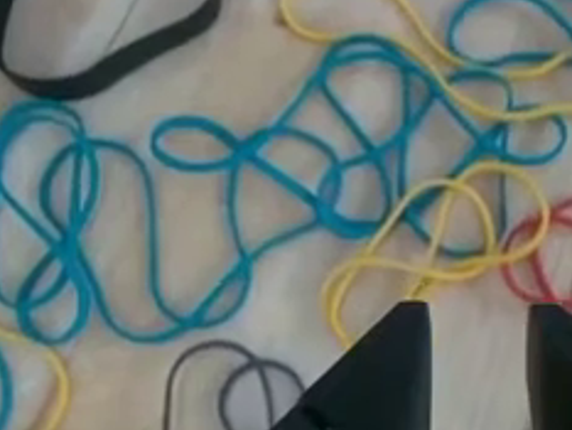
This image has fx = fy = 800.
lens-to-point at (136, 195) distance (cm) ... 26
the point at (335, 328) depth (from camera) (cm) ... 24
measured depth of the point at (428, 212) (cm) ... 25
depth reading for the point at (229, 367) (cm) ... 24
